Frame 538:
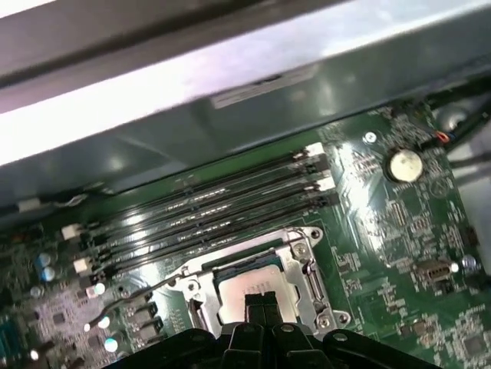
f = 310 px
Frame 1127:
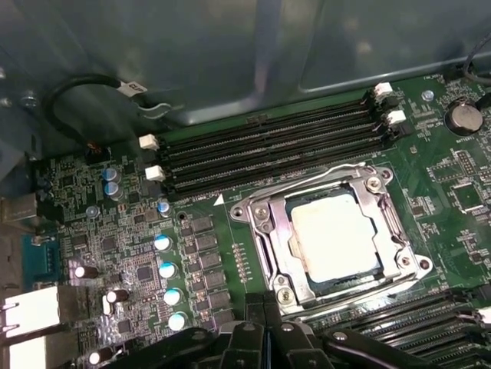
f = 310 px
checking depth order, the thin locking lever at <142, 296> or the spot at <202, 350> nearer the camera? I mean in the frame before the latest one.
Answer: the spot at <202, 350>
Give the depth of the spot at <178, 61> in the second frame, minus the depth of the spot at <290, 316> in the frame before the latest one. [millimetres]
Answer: -35 mm
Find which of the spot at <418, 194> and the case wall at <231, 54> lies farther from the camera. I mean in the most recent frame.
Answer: the spot at <418, 194>
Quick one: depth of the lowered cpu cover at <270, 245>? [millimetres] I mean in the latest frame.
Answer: around 168 mm
